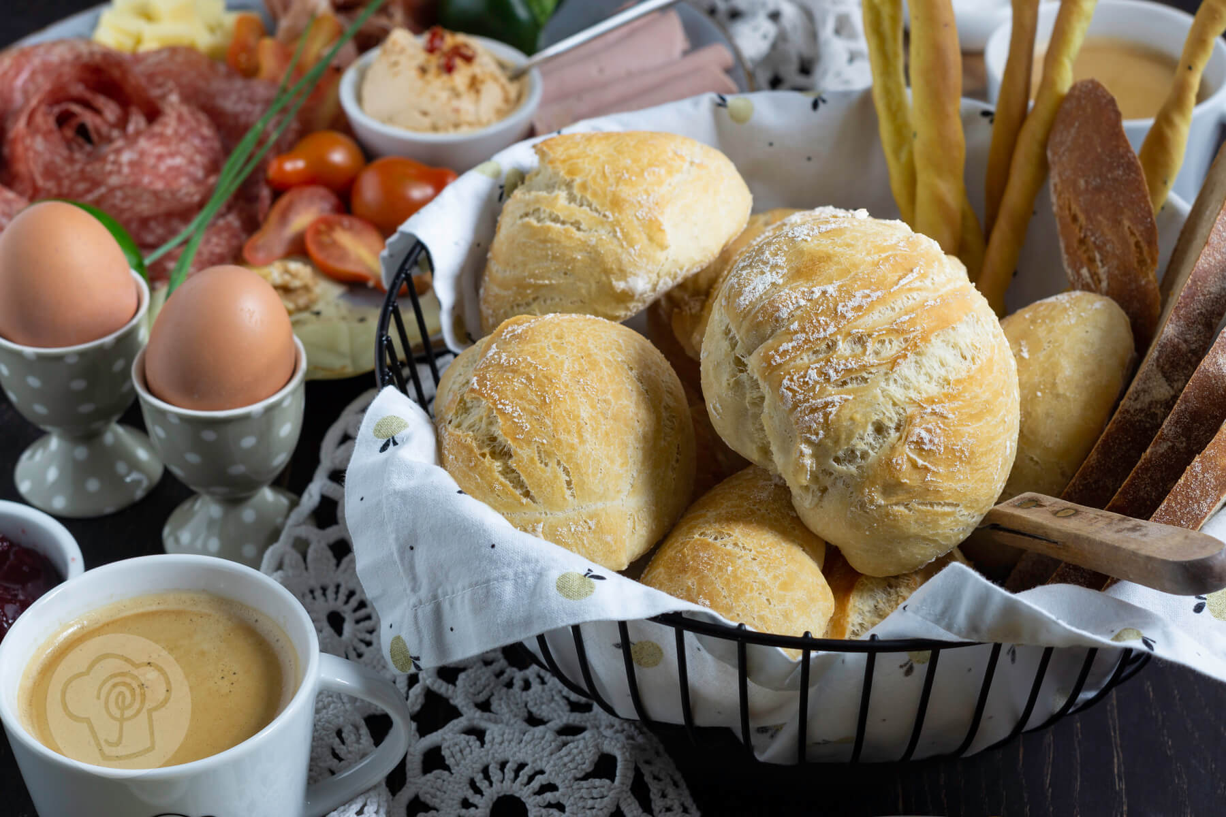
Prompt: What is the direct line distance between the green polka dot egg cup located at column 227, row 468 and the black wire basket located at column 737, row 638?
Response: About 20.2 cm apart.

Prompt: Is the sliced baguette located at column 1103, row 207 nearer the camera than the black wire basket located at column 737, row 638, or is it the reverse?
Response: Should be the black wire basket.

Prompt: Along the viewing direction, how far away is the green polka dot egg cup located at column 227, row 468?
Response: It's roughly 53.8 cm from the lens.

Prompt: What's the distance to the white ceramic bowl located at column 441, row 145 from the camera position?
Response: The white ceramic bowl located at column 441, row 145 sits about 71.6 cm away.

